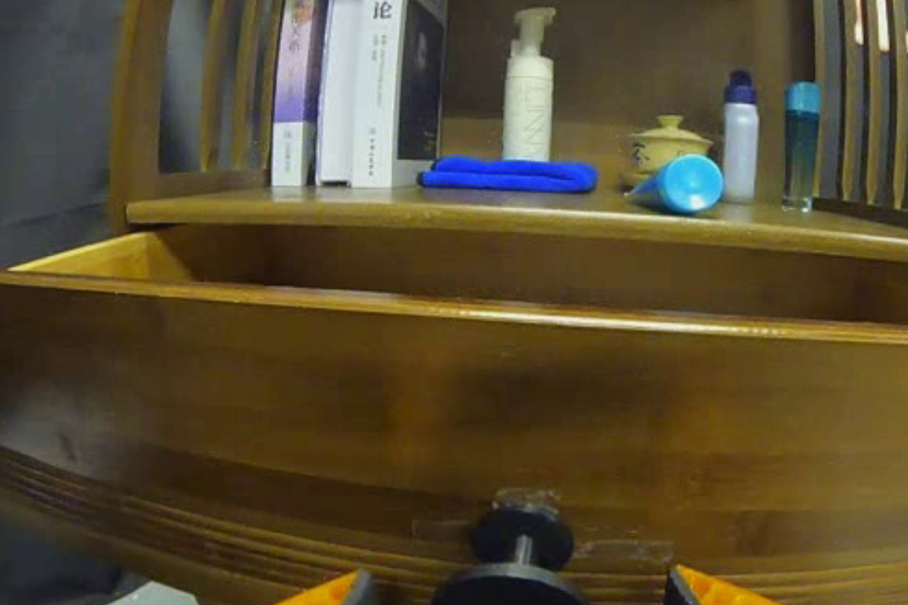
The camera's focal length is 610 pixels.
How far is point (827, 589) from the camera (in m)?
0.150
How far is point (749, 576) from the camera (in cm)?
15.0
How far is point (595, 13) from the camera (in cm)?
56.0
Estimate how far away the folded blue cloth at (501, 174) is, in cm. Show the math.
Physical size ≈ 13.8 cm
Opposite edges: (426, 171), (597, 179)
Size in pixels = √((597 - 426)² + (179 - 171)²) = 171 px
Distance from the camera = focal length × physical size / size in pixels = 610 × 13.8 / 171 = 49.2 cm
